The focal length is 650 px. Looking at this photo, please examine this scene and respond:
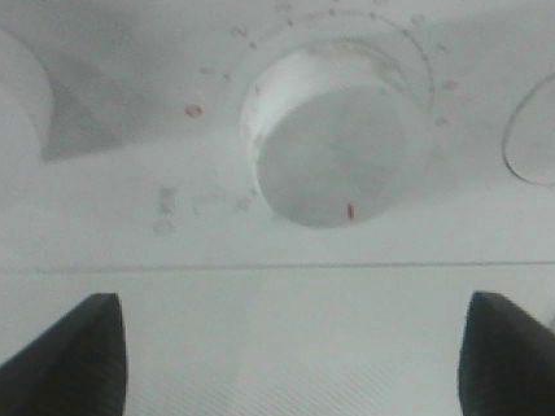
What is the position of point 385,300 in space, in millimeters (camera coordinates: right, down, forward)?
(31, 26, 184)

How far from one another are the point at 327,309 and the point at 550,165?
7.0 centimetres

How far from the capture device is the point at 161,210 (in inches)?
5.81

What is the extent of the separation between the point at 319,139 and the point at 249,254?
0.049m

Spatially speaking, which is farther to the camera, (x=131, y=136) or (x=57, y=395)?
(x=131, y=136)

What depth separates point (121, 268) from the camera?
15.7 centimetres

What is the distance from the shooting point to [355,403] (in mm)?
215

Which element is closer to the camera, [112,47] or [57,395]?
[57,395]

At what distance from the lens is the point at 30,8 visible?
0.114 m

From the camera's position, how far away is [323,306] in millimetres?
180

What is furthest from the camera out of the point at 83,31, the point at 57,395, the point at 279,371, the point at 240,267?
the point at 279,371

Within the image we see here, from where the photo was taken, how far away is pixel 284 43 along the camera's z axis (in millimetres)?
127

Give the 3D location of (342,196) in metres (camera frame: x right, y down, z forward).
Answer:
(0.014, -0.002, 0.133)

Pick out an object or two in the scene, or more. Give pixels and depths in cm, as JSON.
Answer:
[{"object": "white timer knob", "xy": [326, 140], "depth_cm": 12.3}]

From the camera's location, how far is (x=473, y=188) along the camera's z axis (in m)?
0.162

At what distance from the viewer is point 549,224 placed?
17.6 cm

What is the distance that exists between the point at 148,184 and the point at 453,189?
74mm
